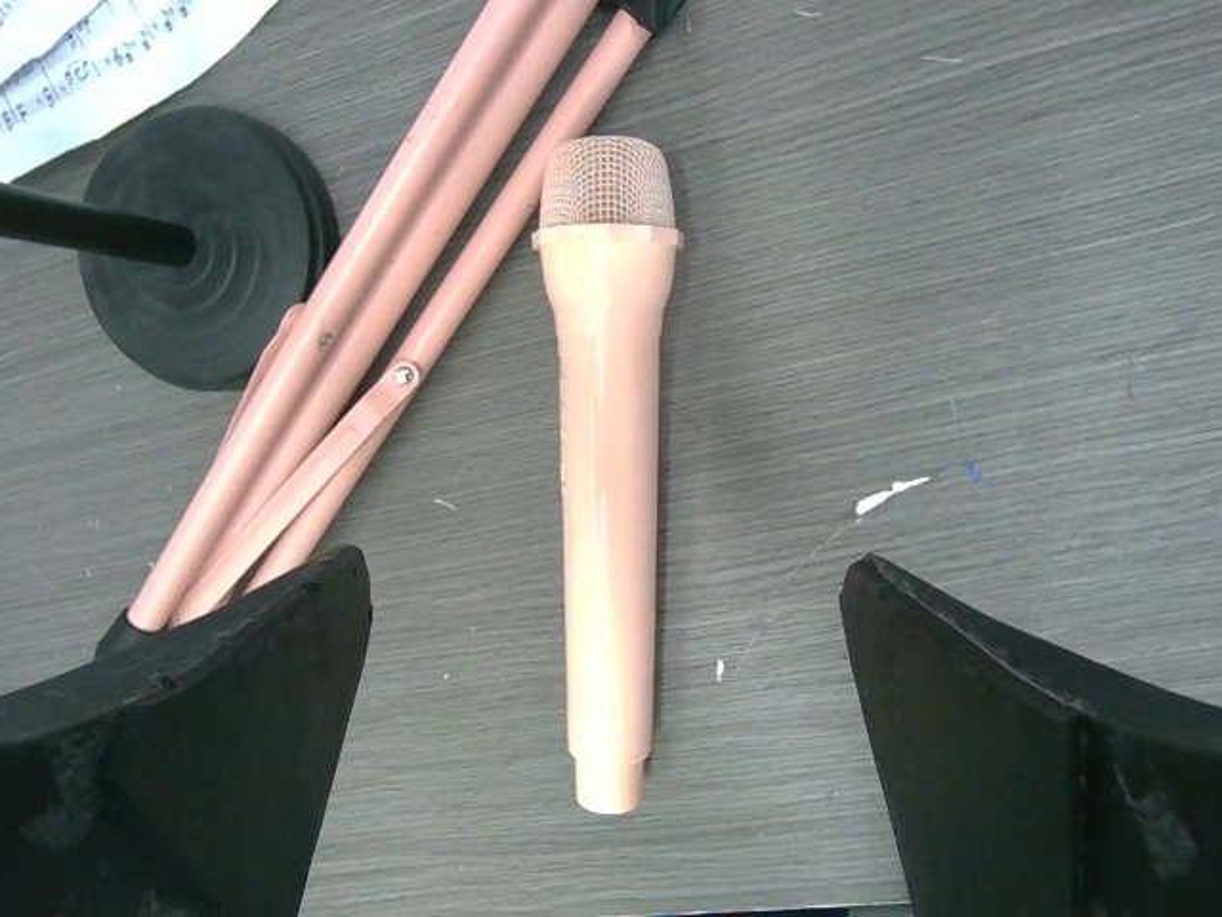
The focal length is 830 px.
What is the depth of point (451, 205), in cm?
27.7
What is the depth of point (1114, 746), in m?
0.07
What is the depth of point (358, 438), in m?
0.30
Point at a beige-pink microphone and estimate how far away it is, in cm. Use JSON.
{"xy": [604, 239], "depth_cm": 25.5}
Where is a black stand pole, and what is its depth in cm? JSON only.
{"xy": [199, 230], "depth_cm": 31.4}
